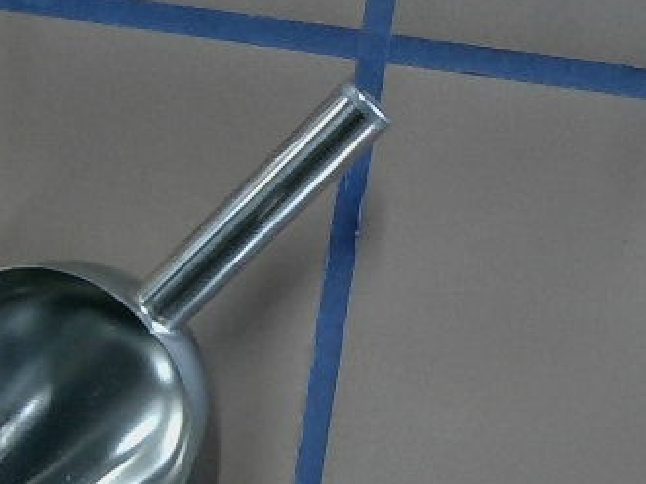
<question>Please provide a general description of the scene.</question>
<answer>A shiny metal utensil with a rounded bowl and a cylindrical handle lies on a plain greyish-brown surface. Strips of blue tape cross the surface and meet near the top of the image. The utensil's bowl extends beyond the lower left of the frame.</answer>
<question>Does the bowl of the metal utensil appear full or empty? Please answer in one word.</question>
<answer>Empty</answer>
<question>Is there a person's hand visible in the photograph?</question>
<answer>No, there is no hand visible in the photograph.</answer>
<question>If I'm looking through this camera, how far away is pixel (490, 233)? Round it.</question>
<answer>Roughly 31 cm.</answer>
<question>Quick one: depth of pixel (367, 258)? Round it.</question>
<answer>Roughly 32 cm from the viewpoint.</answer>
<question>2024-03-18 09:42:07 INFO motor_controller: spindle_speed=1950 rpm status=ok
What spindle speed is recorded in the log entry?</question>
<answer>1950 rpm</answer>
